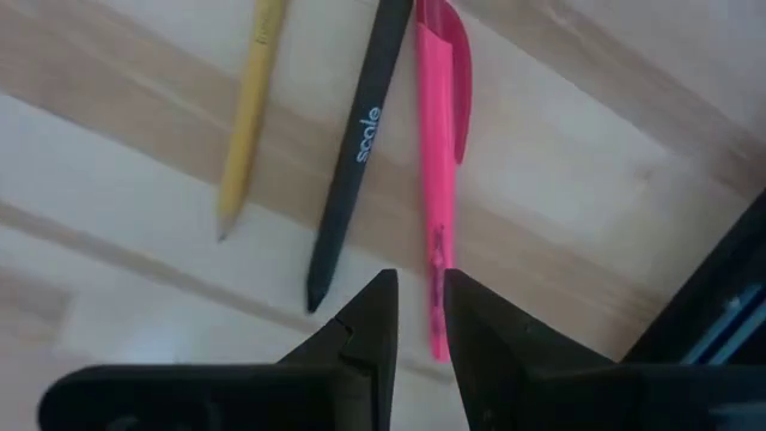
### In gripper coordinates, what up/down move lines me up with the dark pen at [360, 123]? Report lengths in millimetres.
40 mm up

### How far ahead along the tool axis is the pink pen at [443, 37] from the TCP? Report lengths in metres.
0.038 m

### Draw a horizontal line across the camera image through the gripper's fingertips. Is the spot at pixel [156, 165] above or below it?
above

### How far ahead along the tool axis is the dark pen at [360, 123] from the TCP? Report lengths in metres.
0.034 m

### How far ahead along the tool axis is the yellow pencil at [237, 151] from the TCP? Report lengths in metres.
0.033 m

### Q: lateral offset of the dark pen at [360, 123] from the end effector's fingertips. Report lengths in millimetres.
18 mm to the left

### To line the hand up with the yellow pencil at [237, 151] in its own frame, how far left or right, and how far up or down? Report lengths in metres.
0.059 m to the left, then 0.032 m up

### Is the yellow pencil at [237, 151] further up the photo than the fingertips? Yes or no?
yes

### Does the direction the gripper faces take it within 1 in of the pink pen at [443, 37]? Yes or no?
no

